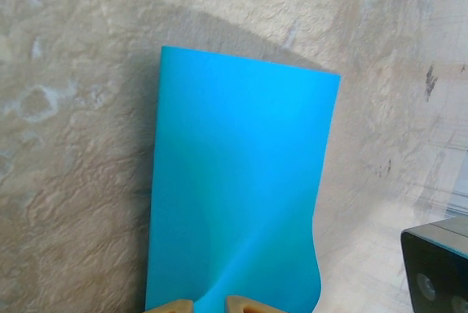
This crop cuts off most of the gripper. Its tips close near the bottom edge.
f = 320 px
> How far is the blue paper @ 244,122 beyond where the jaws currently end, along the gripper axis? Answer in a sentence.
To be level with the blue paper @ 244,122, the gripper must still advance 2.2 centimeters.
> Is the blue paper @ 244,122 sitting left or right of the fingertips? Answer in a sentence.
To grasp the blue paper @ 244,122, the jaws have to slide right.
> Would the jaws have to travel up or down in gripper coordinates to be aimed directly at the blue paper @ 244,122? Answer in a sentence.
To aim directly at the blue paper @ 244,122, the end effector must shift, in its own frame, up.
